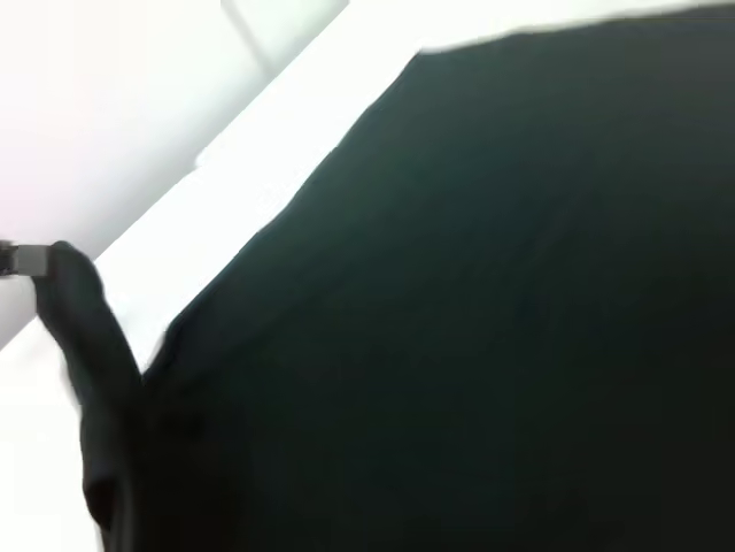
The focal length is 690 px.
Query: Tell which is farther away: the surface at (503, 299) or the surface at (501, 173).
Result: the surface at (501, 173)
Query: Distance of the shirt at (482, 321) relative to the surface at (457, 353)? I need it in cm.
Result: 2.5 cm
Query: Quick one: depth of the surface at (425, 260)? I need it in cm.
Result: 47.3 cm
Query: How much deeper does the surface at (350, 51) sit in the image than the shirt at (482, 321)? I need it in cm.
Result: 44.9 cm
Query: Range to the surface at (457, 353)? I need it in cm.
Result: 39.6 cm
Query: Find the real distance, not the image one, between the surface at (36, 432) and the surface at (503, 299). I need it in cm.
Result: 41.3 cm
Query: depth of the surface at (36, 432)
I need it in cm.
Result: 58.2 cm
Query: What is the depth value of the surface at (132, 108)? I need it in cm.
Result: 84.3 cm
